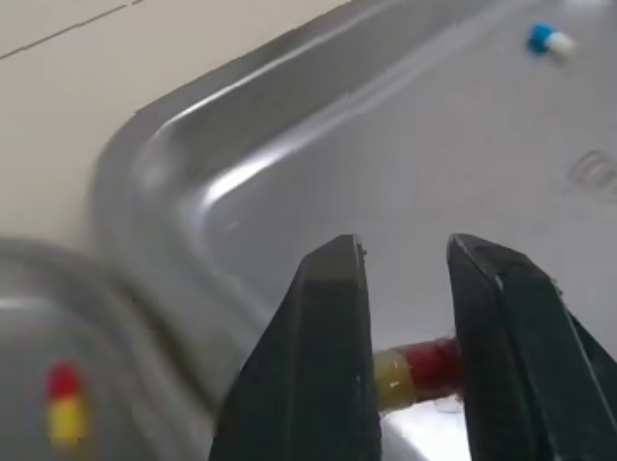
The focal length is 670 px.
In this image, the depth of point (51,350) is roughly 0.172 metres.
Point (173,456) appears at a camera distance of 0.152 metres.
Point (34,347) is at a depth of 0.172 metres.
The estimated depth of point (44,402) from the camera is 0.165 metres.
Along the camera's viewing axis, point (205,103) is 0.202 metres out.
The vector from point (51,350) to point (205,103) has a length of 0.082 metres.
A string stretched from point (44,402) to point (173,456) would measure 0.036 metres.
